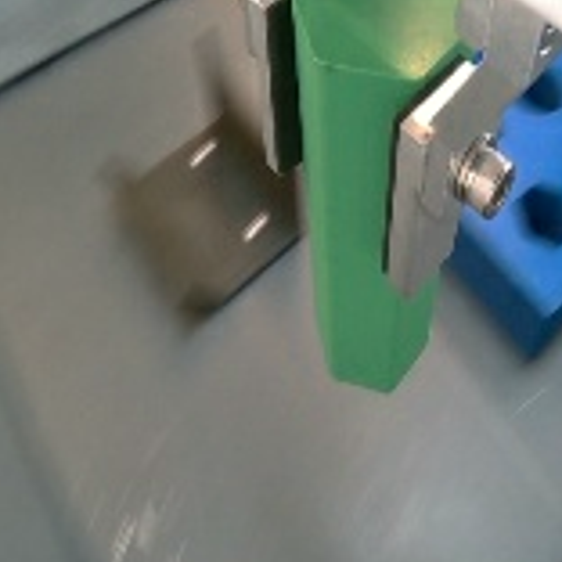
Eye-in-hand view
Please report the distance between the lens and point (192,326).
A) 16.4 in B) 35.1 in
A
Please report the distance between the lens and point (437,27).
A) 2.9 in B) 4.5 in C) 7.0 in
B
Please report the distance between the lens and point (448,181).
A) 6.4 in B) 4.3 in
B
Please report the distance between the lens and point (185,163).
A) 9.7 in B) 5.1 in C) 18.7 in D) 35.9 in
C
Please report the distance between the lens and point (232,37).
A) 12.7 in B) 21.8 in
B
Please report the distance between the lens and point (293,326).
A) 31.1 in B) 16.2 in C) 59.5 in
B
